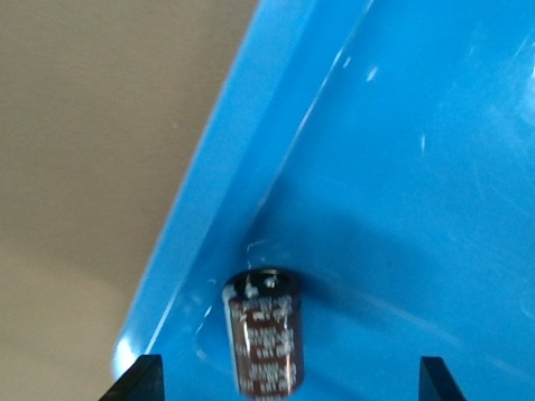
<question>left/right distance from the fingertips to the electrolytic capacitor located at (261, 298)
Use inches.</question>
<answer>left: 0.4</answer>
<question>Teleop check: in the wrist view, should I jog up or down to line up with the electrolytic capacitor, and how far, in inches?</question>
<answer>up: 1.3</answer>
